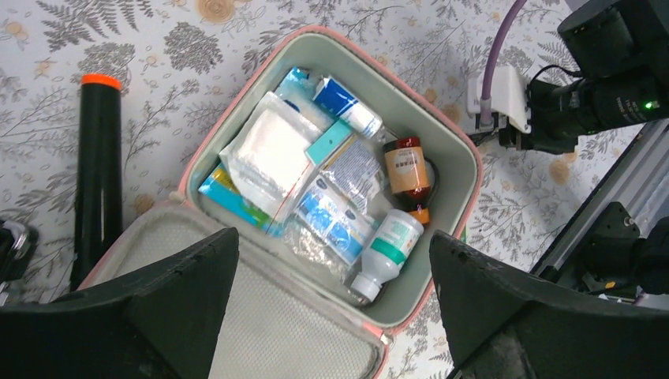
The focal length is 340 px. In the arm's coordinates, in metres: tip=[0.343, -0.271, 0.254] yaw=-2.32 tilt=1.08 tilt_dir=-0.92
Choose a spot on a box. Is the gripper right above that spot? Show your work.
Box: at (296, 332)
Going straight down, the gripper lands at: (268, 246)
Error right in the picture ~ 0.019 m
Error up in the picture ~ -0.074 m
Picture right, in the arm's axes = (cos(yaw), sin(yaw)) = (cos(-2.32), sin(-2.32)) = (-0.681, -0.732)
Picture up, in the arm's axes = (-sin(yaw), cos(yaw)) = (0.732, -0.681)
Move = error right * picture right + error up * picture up = 0.019 * (-0.681, -0.732) + (-0.074) * (0.732, -0.681) = (-0.067, 0.036) m
New position = tip + move = (0.343, -0.271) + (-0.067, 0.036) = (0.276, -0.235) m
Distance to move = sqrt((-0.067)**2 + 0.036**2) = 0.076 m
Lined up (within 0.02 m)? 0.076 >= 0.02, so no
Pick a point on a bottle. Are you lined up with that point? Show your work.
Bottle: at (384, 257)
Going straight down, the gripper lands at: (268, 246)
Error right in the picture ~ 0.116 m
Error up in the picture ~ -0.009 m
Picture right, in the arm's axes = (cos(yaw), sin(yaw)) = (cos(-2.32), sin(-2.32)) = (-0.681, -0.732)
Picture up, in the arm's axes = (-sin(yaw), cos(yaw)) = (0.732, -0.681)
Move = error right * picture right + error up * picture up = 0.116 * (-0.681, -0.732) + (-0.009) * (0.732, -0.681) = (-0.086, -0.079) m
New position = tip + move = (0.343, -0.271) + (-0.086, -0.079) = (0.257, -0.350) m
Distance to move = sqrt((-0.086)**2 + (-0.079)**2) = 0.117 m
Lined up (within 0.02 m)? 0.117 >= 0.02, so no
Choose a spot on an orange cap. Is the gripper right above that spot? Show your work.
Orange cap: at (96, 78)
Going straight down, the gripper lands at: (268, 246)
Error right in the picture ~ -0.173 m
Error up in the picture ~ 0.155 m
Picture right, in the arm's axes = (cos(yaw), sin(yaw)) = (cos(-2.32), sin(-2.32)) = (-0.681, -0.732)
Picture up, in the arm's axes = (-sin(yaw), cos(yaw)) = (0.732, -0.681)
Move = error right * picture right + error up * picture up = -0.173 * (-0.681, -0.732) + 0.155 * (0.732, -0.681) = (0.231, 0.021) m
New position = tip + move = (0.343, -0.271) + (0.231, 0.021) = (0.574, -0.250) m
Distance to move = sqrt(0.231**2 + 0.021**2) = 0.232 m
Lined up (within 0.02 m)? 0.232 >= 0.02, so no
